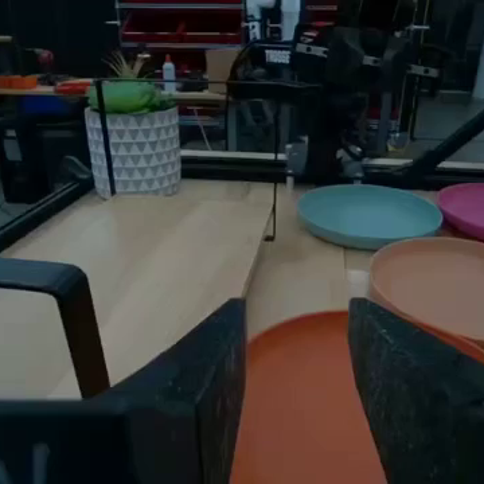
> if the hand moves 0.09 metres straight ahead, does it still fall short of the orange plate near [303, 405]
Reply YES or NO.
YES
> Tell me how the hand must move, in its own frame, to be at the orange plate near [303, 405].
0.015 metres right, 0.147 metres down, 0.144 metres forward
